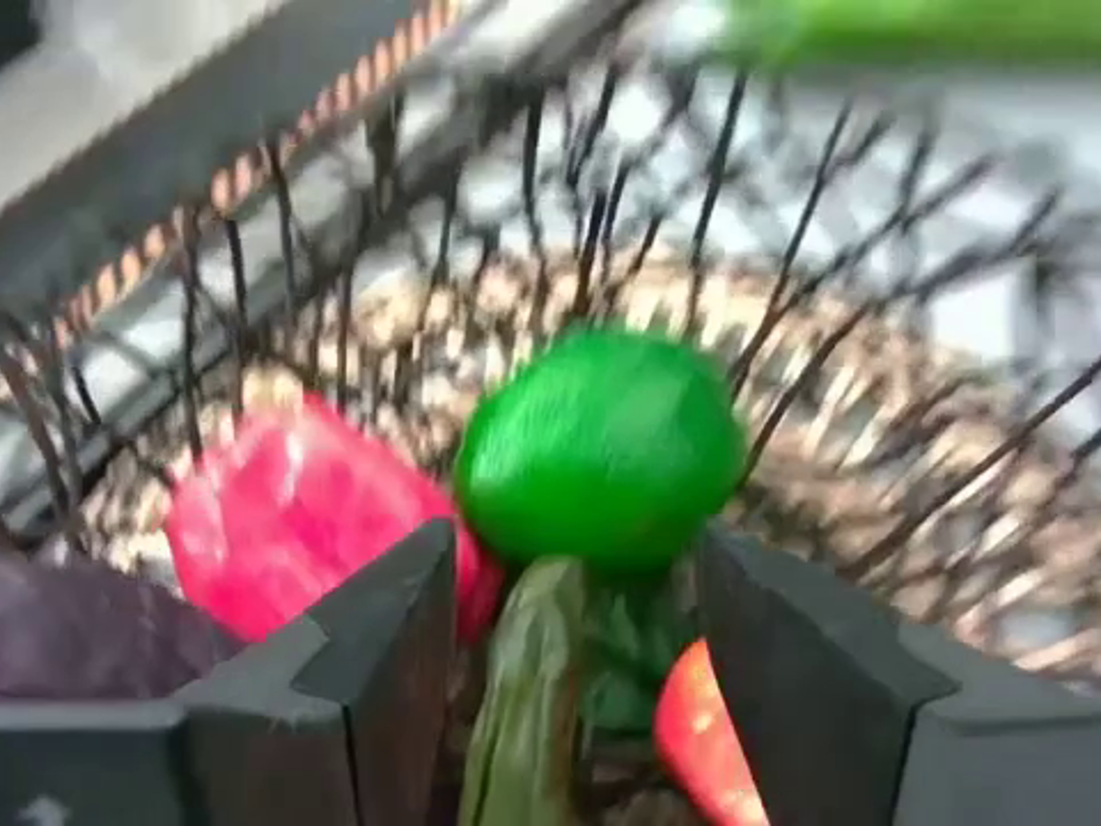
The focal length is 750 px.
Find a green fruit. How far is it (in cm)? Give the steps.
Pixel: (599, 469)
Edges: (464, 437), (745, 461)
Span in pixels = sqrt((745 - 464)**2 + (461 - 437)**2) = 282 px
True span ~ 7.4 cm
Distance = focal length * true span / span in pixels = 750 * 7.4 / 282 = 19.7 cm
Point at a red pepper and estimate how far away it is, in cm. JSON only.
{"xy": [696, 735], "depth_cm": 16.1}
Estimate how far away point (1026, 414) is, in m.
0.243
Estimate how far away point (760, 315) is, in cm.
27.8
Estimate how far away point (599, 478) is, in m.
0.181
